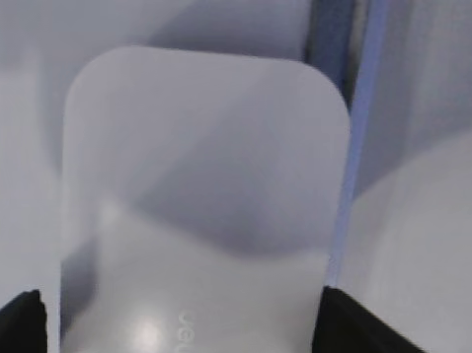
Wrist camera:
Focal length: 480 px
In the gripper frame, how far must I translate up or down so I'm aligned with the white eraser at pixel [198, 247]?

Up by 21 millimetres

how much do we shift the wrist sideways to center the fingers on the white eraser at pixel [198, 247]

Right by 5 millimetres

